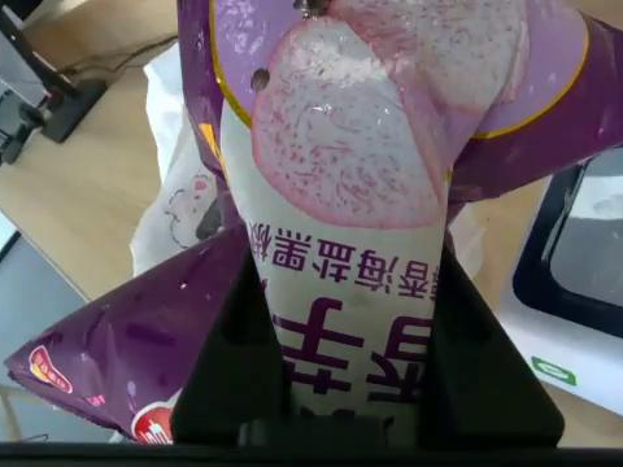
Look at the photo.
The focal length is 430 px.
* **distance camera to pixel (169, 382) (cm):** 9.7
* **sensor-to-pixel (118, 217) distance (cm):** 56.2
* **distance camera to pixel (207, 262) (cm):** 11.0
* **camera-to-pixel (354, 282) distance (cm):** 7.7
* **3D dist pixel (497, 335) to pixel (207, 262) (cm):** 7.0
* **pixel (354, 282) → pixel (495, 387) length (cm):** 2.9
